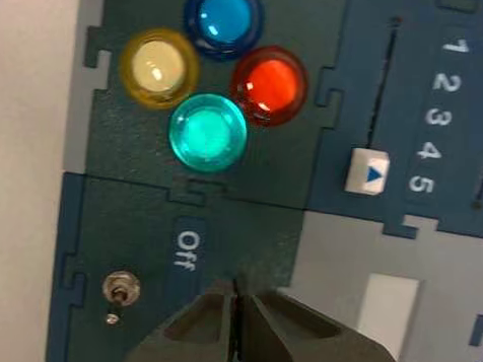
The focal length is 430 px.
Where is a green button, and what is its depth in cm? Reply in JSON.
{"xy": [207, 130], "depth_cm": 18.0}
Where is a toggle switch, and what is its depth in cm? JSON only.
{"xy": [120, 289], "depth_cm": 20.0}
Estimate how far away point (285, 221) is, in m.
0.196
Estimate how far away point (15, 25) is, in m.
0.260
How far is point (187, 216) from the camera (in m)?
0.195
